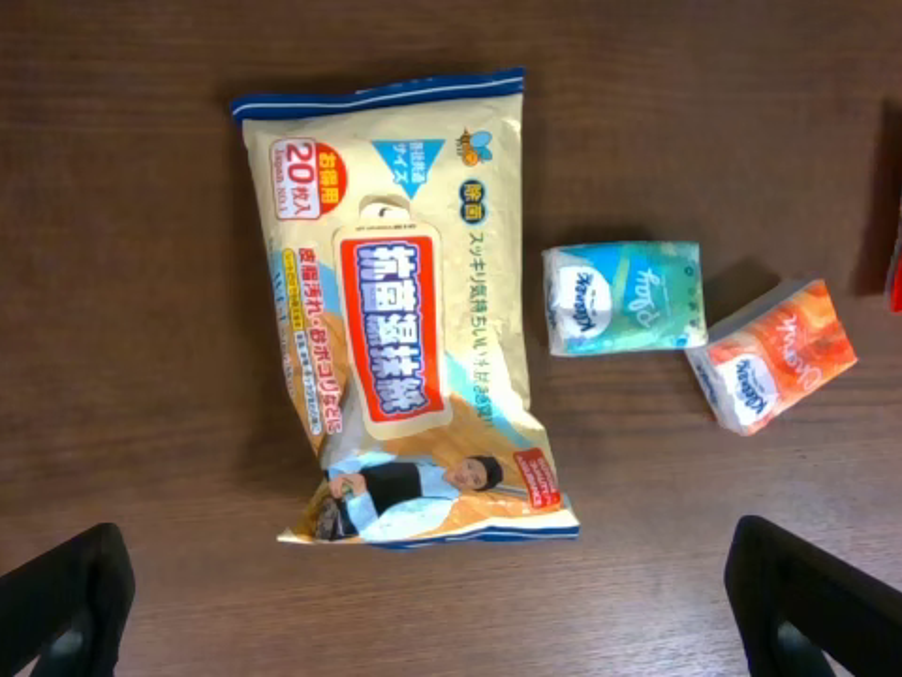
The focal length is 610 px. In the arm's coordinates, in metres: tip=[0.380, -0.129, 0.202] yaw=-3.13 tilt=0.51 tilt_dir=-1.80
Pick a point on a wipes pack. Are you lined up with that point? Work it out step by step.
Wipes pack: pixel (403, 322)
Going straight down, the gripper lands at: (378, 431)
Gap right in the image ~ 0.011 m
Gap up in the image ~ 0.048 m
Image right, in the arm's axes = (cos(yaw), sin(yaw)) = (cos(-3.13), sin(-3.13)) = (-1.000, -0.012)
Image up, in the arm's axes = (-sin(yaw), cos(yaw)) = (0.012, -1.000)
Move = gap right * image right + gap up * image up = 0.011 * (-1.000, -0.012) + 0.048 * (0.012, -1.000) = (-0.010, -0.048) m
Goal = tip + move = (0.380, -0.129) + (-0.010, -0.048) = (0.370, -0.177) m
Length of the move = sqrt((-0.010)**2 + (-0.048)**2) = 0.049 m
Lined up (within 0.02 m)? 0.049 >= 0.02, so no
